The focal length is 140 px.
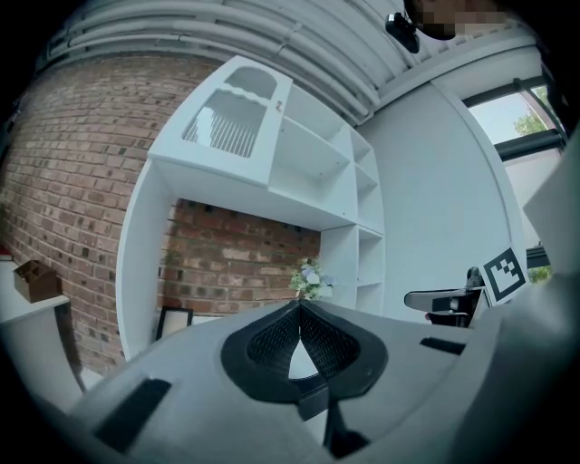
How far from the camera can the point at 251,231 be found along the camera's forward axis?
23.76 inches

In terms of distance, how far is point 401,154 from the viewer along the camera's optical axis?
904mm

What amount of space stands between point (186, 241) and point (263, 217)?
1.144 feet

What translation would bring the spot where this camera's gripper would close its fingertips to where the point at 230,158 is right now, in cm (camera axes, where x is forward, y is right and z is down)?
(17.2, -15.4, -22.6)

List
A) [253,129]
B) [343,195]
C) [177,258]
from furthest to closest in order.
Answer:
[343,195] > [177,258] > [253,129]

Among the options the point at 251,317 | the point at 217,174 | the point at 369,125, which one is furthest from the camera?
the point at 369,125

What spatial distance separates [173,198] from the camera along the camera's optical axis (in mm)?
444

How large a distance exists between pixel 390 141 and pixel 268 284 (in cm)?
153.7

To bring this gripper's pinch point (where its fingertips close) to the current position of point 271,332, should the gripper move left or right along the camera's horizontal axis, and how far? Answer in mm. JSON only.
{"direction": "left", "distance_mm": 21}

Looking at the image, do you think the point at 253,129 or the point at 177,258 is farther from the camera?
the point at 177,258

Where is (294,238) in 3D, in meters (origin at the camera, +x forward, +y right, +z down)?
(0.720, 0.010, 0.036)

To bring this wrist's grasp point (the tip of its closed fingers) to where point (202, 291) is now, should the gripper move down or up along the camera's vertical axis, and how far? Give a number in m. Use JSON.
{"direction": "down", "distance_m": 0.184}

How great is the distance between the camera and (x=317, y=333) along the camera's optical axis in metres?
0.079

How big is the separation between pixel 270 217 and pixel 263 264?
0.215 metres

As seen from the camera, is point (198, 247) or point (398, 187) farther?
point (398, 187)

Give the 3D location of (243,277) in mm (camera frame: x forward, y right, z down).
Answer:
(559, -215, 199)

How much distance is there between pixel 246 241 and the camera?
58.8 centimetres

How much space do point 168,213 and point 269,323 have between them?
1.742 ft

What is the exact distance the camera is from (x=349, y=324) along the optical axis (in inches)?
2.55

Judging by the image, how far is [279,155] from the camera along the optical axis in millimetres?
608

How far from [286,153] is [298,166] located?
0.107 m

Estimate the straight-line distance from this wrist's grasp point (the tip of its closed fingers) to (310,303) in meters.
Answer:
0.012

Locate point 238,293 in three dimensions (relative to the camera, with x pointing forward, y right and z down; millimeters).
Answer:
(538, -233, 264)

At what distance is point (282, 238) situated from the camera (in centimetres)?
68.1

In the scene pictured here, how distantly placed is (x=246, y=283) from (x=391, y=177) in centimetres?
131.4

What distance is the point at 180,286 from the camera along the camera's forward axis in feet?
1.387

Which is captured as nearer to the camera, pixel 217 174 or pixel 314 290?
pixel 217 174
